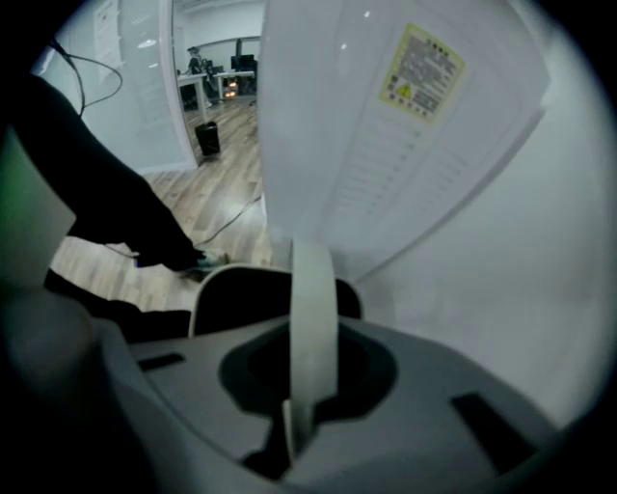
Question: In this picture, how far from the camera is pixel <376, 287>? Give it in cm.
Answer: That's 36.4 centimetres.

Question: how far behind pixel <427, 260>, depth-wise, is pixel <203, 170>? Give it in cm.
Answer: Roughly 72.3 centimetres farther from the camera.

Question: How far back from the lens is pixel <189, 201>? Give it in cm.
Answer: I'd estimate 78.8 centimetres.

